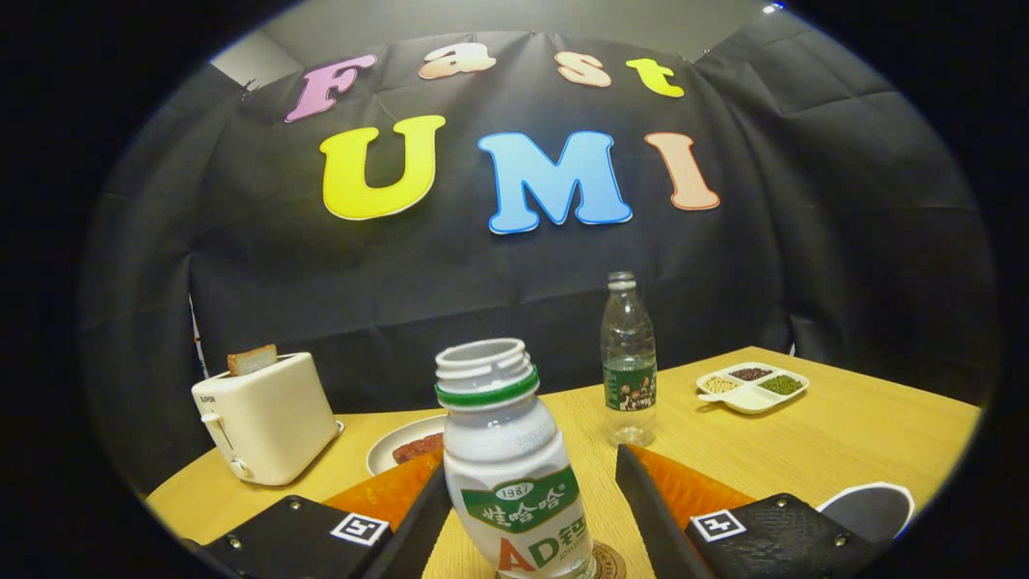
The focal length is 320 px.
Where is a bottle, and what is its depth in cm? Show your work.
Position in the image: (630, 352)
Opposite edges: (601, 358), (655, 358)
Apparent size = 655 - 601 = 54 px
Physical size ≈ 5.7 cm
Depth = focal length × physical size / apparent size = 320 × 5.7 / 54 = 33.8 cm
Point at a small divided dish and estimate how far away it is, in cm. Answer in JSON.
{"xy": [749, 399], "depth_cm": 38.2}
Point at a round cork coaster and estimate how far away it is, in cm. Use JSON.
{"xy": [608, 558], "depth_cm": 15.8}
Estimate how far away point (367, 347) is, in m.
0.60
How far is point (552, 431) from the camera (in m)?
0.11
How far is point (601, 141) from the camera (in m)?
0.66
